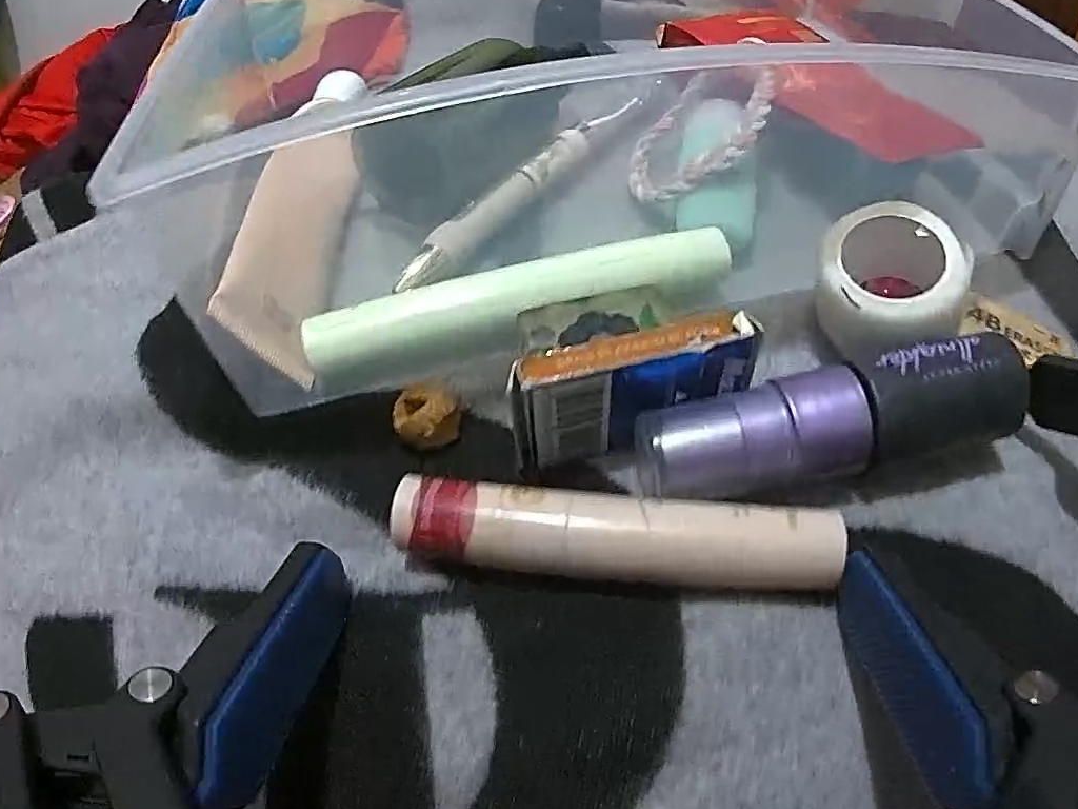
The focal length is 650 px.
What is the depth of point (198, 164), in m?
0.09
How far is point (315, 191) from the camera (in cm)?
10.4
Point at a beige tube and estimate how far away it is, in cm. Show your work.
Position in the image: (696, 545)
Edge pixels: (614, 579), (621, 495)
Size in pixels = √((621 - 614)² + (579 - 495)²) = 84 px
Actual size ≈ 1.5 cm
Depth = focal length · actual size / size in pixels = 650 · 1.5 / 84 = 11.6 cm
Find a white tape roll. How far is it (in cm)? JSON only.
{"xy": [900, 250], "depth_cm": 14.6}
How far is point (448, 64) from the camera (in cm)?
17.9
